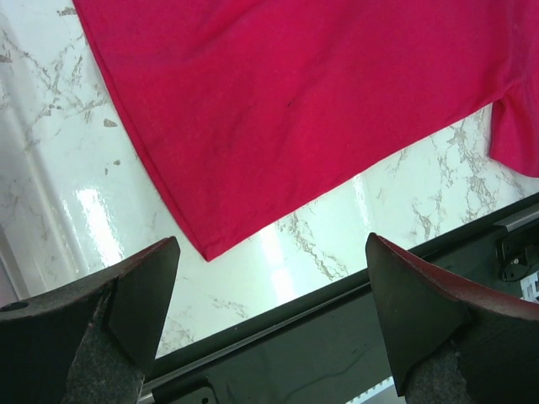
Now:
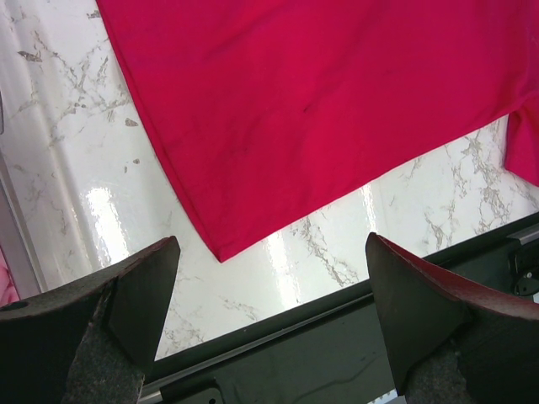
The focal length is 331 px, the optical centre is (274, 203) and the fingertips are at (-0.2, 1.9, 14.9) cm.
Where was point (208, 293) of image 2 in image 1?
[196, 293]
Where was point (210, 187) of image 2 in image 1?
[195, 186]
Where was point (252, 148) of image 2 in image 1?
[235, 145]
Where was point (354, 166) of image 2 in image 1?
[340, 160]
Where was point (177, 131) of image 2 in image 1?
[158, 130]
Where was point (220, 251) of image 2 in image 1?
[206, 250]
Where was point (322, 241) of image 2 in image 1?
[310, 236]
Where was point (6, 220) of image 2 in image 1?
out of view
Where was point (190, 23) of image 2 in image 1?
[169, 19]
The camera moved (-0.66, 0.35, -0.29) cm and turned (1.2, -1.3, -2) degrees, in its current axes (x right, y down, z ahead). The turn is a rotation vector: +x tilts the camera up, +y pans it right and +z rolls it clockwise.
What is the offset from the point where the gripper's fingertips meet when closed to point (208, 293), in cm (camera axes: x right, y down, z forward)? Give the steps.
Match in image 1: (196, 293)
Lens distortion: small
Corrected for the turn = (196, 293) rotated by (-1.2, 1.3, 2) degrees = (200, 297)
Parallax in x = 200 - 208 = -8 px, too small to triangulate
Depth by eye ≈ 31.9 cm
Right of the camera = (x - centre x) × depth / focal length = (208 - 274) × 31.9 / 331 = -6.4 cm
Down from the camera = (y - centre y) × depth / focal length = (293 - 203) × 31.9 / 331 = 8.7 cm
Offset = (right, down, depth) - fingertips = (-6.4, 8.7, 31.9) - (-0.2, 1.9, 14.9) = (-6.2, 6.8, 17.0) cm
Between the fingers? no
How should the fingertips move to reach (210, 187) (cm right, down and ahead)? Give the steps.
Match in image 1: (195, 186)
Lens distortion: small
Corrected for the turn = (195, 186) rotated by (-1.2, 1.3, 2) degrees = (203, 190)
Parallax in x = 203 - 210 = -7 px, too small to triangulate
Depth by eye ≈ 31.1 cm
Right of the camera = (x - centre x) × depth / focal length = (210 - 274) × 31.1 / 331 = -6.0 cm
Down from the camera = (y - centre y) × depth / focal length = (187 - 203) × 31.1 / 331 = -1.5 cm
Offset = (right, down, depth) - fingertips = (-6.0, -1.5, 31.1) - (-0.2, 1.9, 14.9) = (-5.8, -3.4, 16.2) cm
Between the fingers? no
